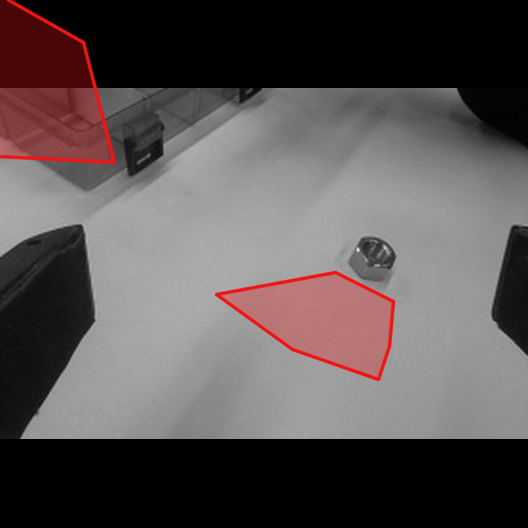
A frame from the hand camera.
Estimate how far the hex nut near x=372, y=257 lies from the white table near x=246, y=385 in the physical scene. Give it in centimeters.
9.4 centimetres
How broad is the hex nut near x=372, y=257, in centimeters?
2.1 centimetres
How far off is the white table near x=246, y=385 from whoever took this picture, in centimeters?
17.0 centimetres
